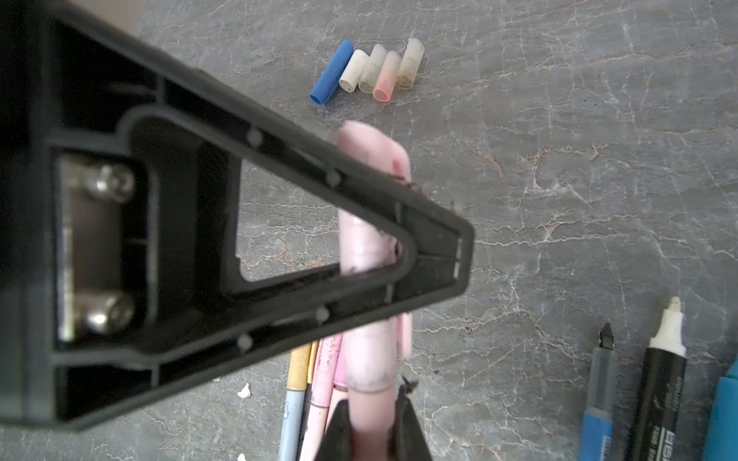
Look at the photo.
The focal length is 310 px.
Input: Please report the distance between the lens and the pink cap at pixel (369,154).
Output: 7.0 cm
Input: Please report the distance between the lens and the spot at (264,417).
Output: 21.7 cm
Input: Please report the distance between the lens and the spot at (456,359).
Output: 18.6 cm
Input: Please report the distance between the lens and the spot at (387,107).
Output: 26.6 cm
Input: Please report the distance between the lens and the spot at (719,254).
Output: 15.8 cm
Input: Please report the distance between the lens and the spot at (244,387).
Output: 23.0 cm
Input: Tell me the distance between the camera and the spot at (361,3).
Output: 32.0 cm
